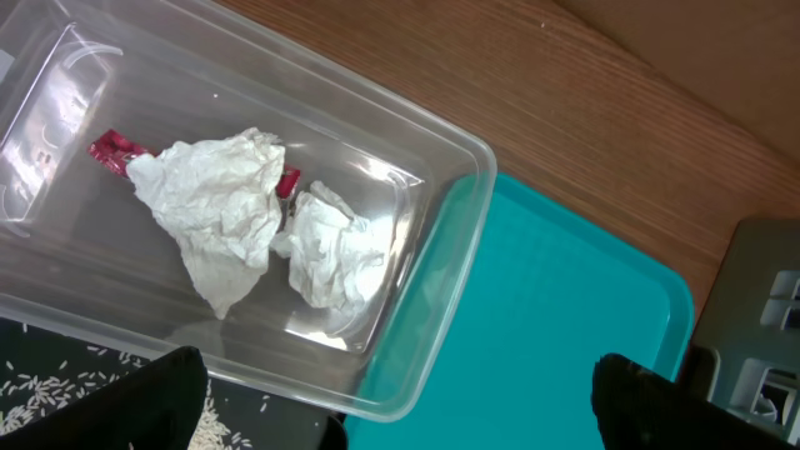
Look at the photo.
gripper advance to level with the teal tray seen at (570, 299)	10.1 inches
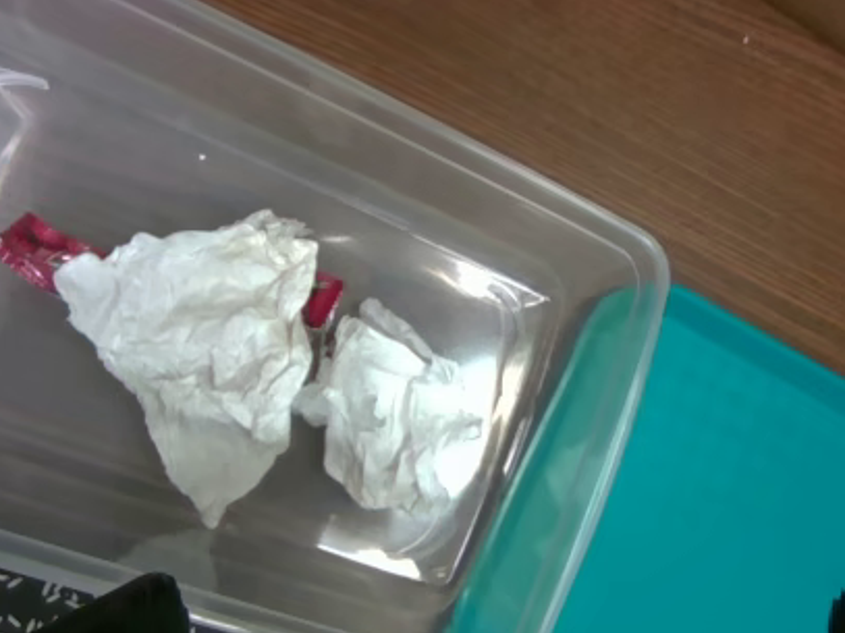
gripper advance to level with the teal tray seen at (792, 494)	10.1 inches
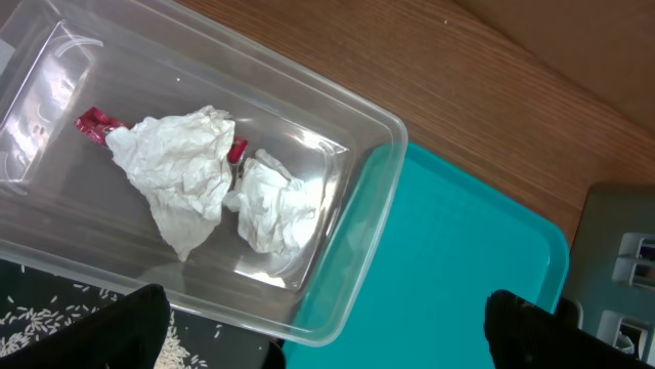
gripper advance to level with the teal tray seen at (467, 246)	10.1 inches
